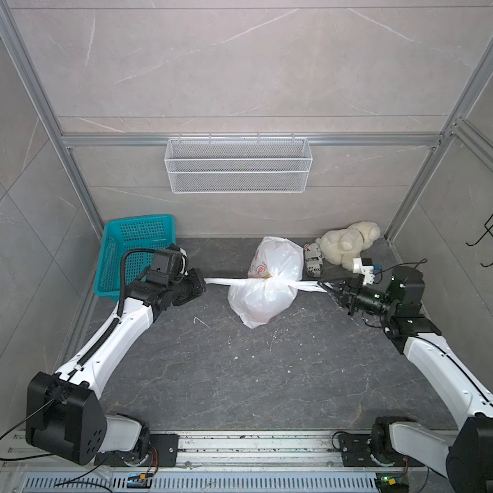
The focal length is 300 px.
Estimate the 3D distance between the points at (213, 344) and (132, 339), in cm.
43.9
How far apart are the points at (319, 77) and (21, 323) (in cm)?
103.9
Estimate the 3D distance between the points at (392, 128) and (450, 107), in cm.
15.4
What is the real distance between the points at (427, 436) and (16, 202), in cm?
105.4
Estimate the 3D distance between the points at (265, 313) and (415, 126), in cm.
73.9
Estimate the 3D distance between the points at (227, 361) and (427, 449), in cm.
51.9
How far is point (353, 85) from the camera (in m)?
0.830
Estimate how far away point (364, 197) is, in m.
1.116
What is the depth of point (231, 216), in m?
1.205
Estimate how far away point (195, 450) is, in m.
0.765
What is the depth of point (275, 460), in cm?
74.3
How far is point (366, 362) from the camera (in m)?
0.899
